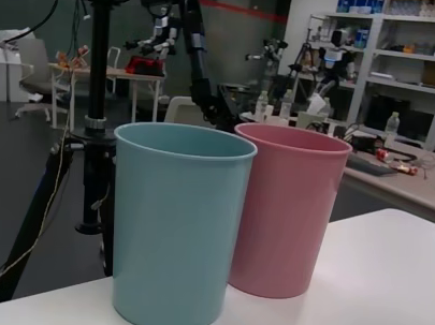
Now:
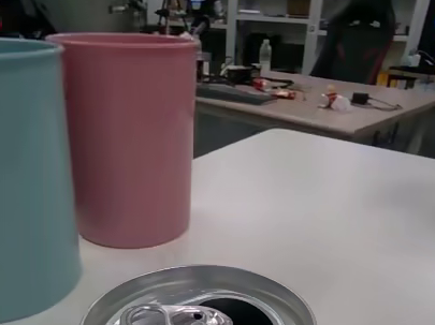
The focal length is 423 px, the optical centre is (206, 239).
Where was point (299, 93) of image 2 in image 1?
[420, 170]
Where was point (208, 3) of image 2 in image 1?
[342, 64]
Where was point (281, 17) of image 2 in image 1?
[414, 85]
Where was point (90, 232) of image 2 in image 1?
[230, 277]
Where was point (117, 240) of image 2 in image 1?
[251, 289]
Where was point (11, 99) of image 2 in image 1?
[221, 186]
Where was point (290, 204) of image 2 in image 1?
[399, 287]
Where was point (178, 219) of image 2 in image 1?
[302, 282]
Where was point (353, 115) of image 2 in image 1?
out of view
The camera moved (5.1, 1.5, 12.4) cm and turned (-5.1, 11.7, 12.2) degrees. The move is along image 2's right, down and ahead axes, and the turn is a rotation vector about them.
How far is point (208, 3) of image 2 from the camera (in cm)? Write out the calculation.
In image 1: (342, 64)
Lens distortion: small
Corrected for the turn = (342, 64) rotated by (5.1, -11.7, -12.2) degrees = (212, 9)
Shift in y = 9 - 3 = 6 px, too small to triangulate
Depth ≈ 542.8 cm
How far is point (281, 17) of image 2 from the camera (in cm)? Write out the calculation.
In image 1: (414, 85)
Lens distortion: small
Corrected for the turn = (414, 85) rotated by (5.1, -11.7, -12.2) degrees = (283, 22)
Shift in y = 22 - 17 = 5 px, too small to triangulate
Depth ≈ 657.5 cm
